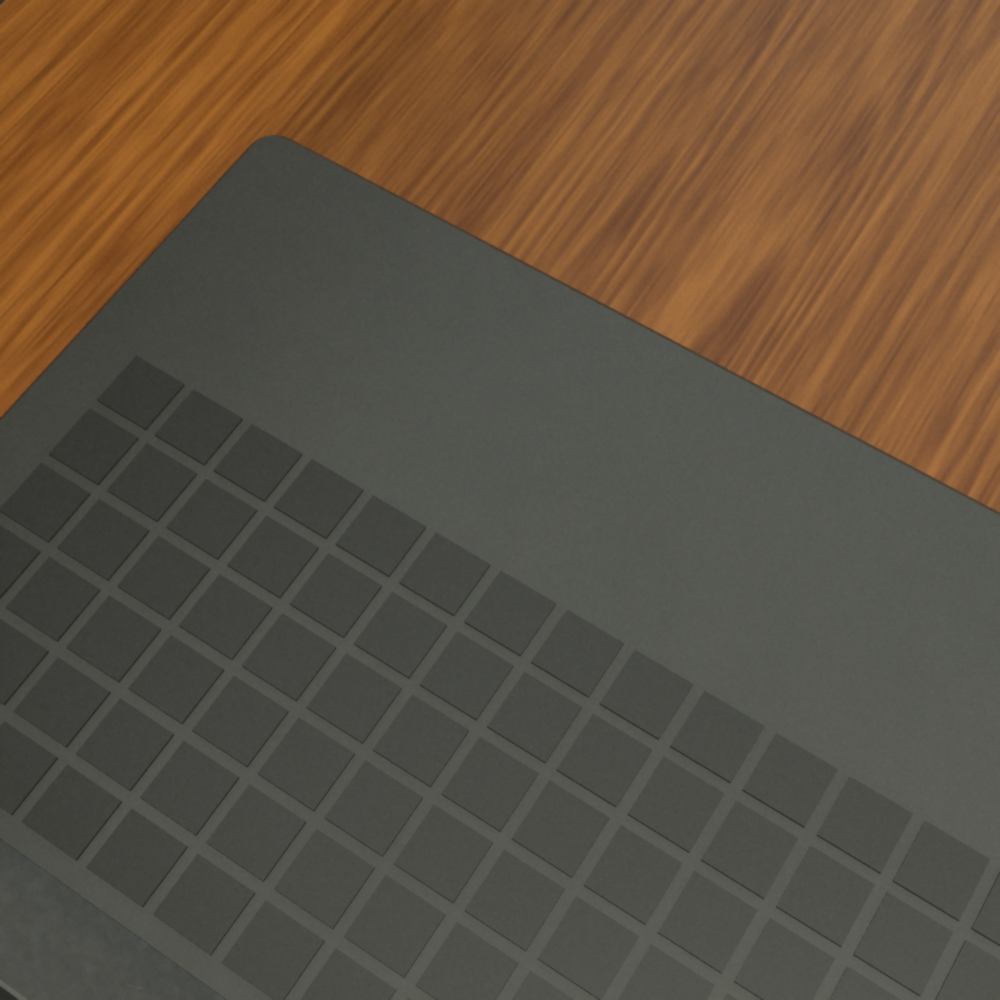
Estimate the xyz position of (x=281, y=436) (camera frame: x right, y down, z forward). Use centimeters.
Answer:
(-5.6, -1.6, 39.6)

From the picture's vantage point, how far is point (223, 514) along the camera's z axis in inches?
15.17

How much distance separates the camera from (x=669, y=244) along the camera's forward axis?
0.438m

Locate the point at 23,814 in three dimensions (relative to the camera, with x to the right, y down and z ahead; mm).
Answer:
(-108, 71, 352)

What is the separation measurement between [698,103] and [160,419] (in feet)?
0.611

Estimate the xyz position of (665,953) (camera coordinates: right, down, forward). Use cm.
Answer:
(3.6, 9.8, 33.6)

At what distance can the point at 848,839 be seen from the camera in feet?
1.139

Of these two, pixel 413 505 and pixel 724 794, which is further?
pixel 413 505

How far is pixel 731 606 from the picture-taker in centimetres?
37.4

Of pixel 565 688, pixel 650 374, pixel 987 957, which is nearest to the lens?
pixel 987 957

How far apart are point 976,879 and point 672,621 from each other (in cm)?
8.9

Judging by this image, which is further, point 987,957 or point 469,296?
point 469,296

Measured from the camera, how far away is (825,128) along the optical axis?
0.456m

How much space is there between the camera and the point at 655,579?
0.377 meters

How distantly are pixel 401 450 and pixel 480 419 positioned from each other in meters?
0.022

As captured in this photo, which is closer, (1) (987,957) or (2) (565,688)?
(1) (987,957)

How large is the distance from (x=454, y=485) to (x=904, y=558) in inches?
4.42

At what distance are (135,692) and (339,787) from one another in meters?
0.054

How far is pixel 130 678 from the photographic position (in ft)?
1.203

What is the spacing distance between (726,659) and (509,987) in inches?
3.59

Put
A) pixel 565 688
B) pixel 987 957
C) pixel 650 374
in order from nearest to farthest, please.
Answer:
pixel 987 957, pixel 565 688, pixel 650 374

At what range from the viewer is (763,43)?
471mm

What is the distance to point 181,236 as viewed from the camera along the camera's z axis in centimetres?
42.5
